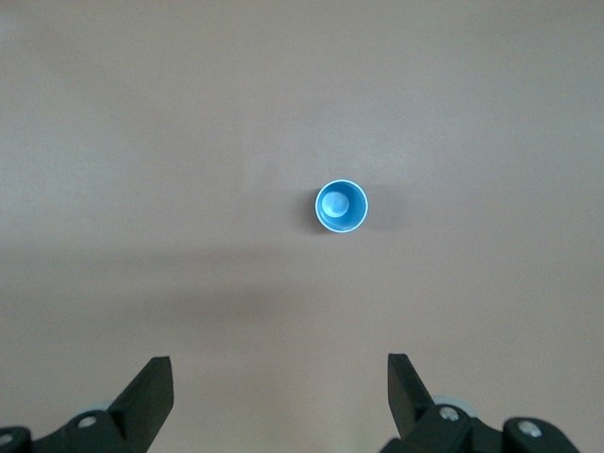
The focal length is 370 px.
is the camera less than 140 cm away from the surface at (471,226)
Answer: yes
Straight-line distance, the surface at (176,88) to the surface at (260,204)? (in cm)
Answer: 24.7 cm
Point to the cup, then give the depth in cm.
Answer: (342,205), 63.7 cm
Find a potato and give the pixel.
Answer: I can't find the potato in this picture.
